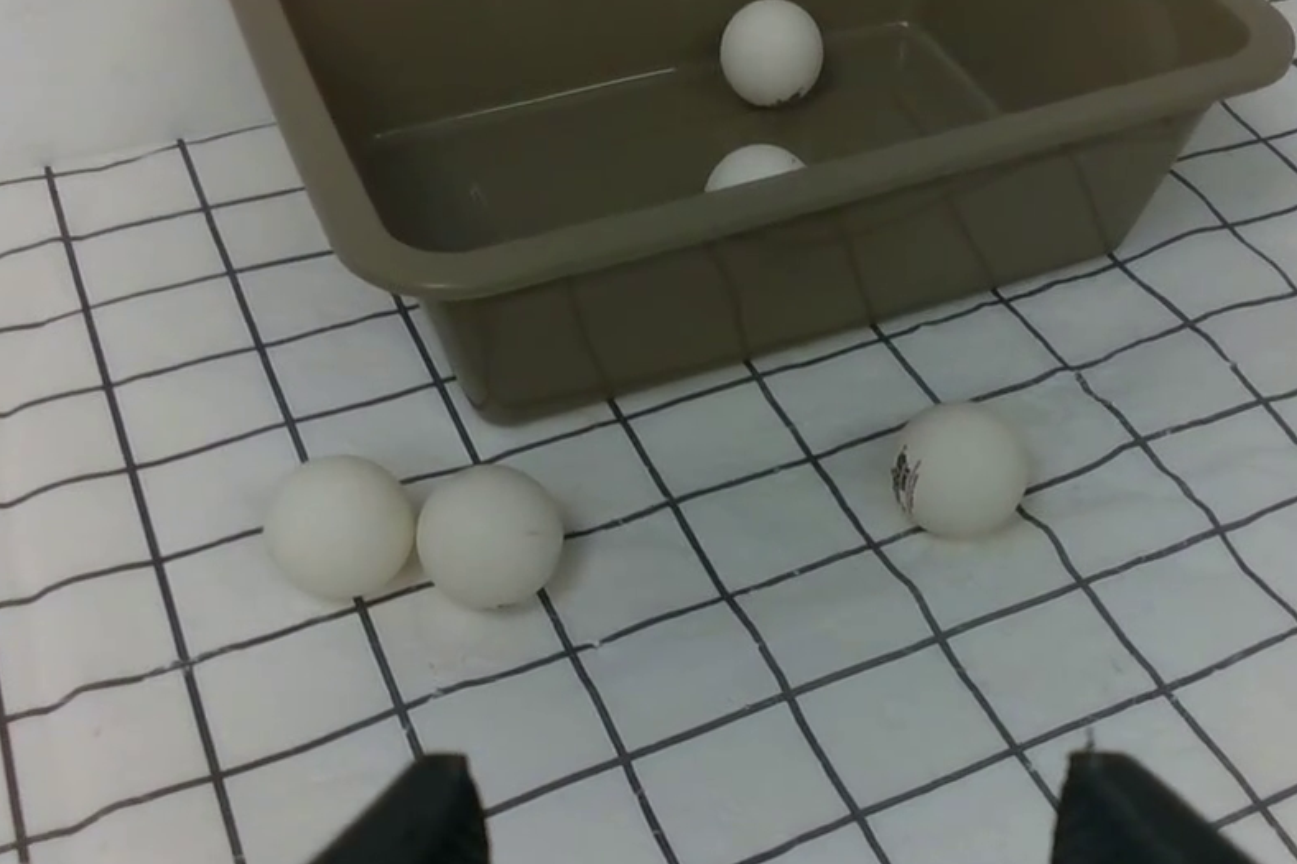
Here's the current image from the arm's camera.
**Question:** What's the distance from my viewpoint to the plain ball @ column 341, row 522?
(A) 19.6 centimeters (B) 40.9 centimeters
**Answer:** B

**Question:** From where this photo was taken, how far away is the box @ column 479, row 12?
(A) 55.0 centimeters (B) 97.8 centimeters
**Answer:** A

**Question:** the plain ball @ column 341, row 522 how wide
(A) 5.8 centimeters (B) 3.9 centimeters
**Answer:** B

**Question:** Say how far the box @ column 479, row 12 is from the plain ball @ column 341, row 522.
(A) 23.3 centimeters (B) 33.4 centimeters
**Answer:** A

